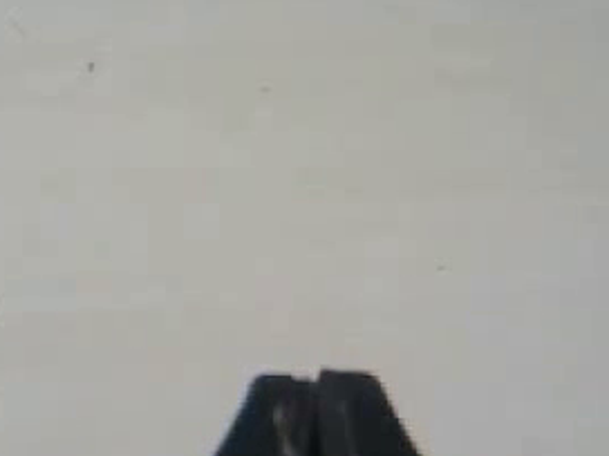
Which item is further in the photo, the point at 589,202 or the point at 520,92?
the point at 520,92

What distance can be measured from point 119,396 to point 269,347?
0.051 meters

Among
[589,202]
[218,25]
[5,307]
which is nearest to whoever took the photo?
[5,307]

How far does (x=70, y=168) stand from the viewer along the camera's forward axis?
1.490ft

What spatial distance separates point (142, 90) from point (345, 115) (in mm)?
96

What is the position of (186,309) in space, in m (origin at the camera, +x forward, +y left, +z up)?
(0.385, 0.041, -0.028)

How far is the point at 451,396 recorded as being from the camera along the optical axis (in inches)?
13.77

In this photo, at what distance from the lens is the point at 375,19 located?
1.790 feet

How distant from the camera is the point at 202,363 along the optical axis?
1.197 ft

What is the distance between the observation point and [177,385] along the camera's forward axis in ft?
1.173

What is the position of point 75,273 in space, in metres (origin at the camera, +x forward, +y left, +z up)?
(0.402, 0.083, -0.016)

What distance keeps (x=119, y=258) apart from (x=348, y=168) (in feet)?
0.329

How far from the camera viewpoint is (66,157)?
46.0 centimetres

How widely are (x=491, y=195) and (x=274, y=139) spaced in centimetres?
9.6

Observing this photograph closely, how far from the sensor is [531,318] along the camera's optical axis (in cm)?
37.6

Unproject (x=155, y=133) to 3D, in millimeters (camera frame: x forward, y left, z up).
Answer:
(472, 64, 41)

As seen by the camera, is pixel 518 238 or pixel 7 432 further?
pixel 518 238

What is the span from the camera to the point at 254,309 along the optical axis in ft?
1.259

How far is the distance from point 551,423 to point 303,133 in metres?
0.179

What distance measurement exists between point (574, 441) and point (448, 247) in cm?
9.6

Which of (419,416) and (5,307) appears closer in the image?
(419,416)

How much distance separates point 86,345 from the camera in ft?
1.225

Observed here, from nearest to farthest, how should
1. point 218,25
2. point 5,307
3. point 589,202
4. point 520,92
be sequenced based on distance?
point 5,307, point 589,202, point 520,92, point 218,25
